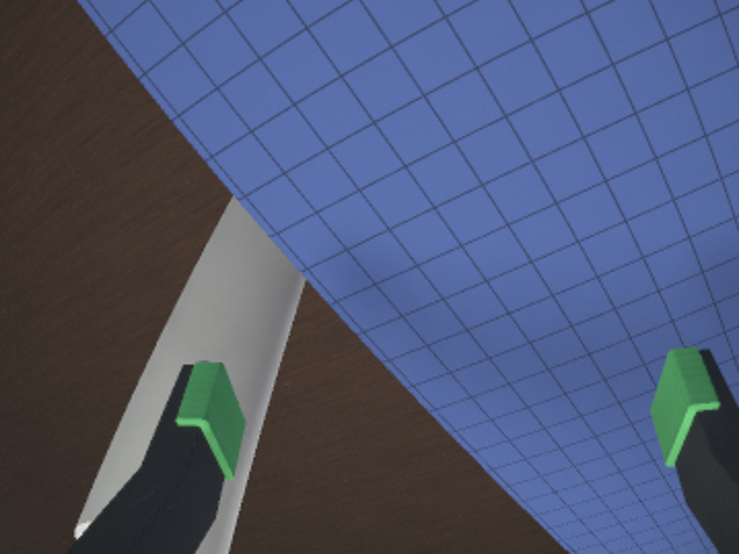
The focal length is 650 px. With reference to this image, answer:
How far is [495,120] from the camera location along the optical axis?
162 millimetres

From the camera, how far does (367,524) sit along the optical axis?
1839 mm

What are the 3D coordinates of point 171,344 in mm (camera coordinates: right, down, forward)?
(-132, 46, 417)

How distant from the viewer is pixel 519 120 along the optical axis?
0.527 feet

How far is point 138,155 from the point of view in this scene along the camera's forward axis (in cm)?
111.2

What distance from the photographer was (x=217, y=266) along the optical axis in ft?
1.565

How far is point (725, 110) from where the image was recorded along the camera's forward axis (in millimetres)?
149

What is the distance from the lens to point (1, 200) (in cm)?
122.7

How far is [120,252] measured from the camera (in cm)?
126.8

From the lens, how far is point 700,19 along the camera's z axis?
13.5cm

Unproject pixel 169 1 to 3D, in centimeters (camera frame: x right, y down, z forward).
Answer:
(-5.3, -7.0, 15.2)
